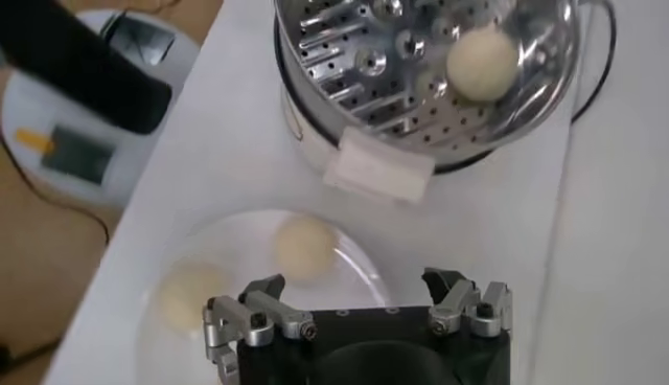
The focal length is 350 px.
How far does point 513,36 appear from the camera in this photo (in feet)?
1.25

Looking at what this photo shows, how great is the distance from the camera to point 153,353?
0.41 meters

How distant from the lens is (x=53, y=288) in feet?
3.45

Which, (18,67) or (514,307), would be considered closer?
(514,307)

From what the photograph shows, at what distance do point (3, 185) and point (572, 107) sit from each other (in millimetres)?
1543

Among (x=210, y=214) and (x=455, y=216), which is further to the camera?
(x=455, y=216)

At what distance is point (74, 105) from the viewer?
0.91m

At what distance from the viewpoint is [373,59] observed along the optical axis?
37.4 cm

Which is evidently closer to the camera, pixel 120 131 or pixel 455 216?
pixel 455 216

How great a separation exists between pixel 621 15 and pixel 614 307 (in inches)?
19.65

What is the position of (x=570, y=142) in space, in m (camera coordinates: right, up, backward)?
(0.388, 0.094, -0.569)

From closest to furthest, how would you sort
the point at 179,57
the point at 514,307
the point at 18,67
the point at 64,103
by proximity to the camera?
1. the point at 514,307
2. the point at 18,67
3. the point at 64,103
4. the point at 179,57

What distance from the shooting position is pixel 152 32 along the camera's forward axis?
102.7 centimetres

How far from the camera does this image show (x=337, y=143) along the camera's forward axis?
1.125 feet

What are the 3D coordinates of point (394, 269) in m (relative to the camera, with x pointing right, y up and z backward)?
(0.081, -0.099, -0.488)

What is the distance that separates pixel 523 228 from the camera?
0.53 metres

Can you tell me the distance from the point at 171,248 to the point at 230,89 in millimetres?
234

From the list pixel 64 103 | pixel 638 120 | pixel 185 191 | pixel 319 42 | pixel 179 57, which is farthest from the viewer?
pixel 179 57

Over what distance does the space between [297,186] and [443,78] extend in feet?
0.77

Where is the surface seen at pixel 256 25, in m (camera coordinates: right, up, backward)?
(-0.123, 0.263, -0.519)

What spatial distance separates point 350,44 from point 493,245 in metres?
0.36

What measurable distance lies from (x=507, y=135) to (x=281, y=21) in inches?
8.68

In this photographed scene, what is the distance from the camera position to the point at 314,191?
48.9 cm
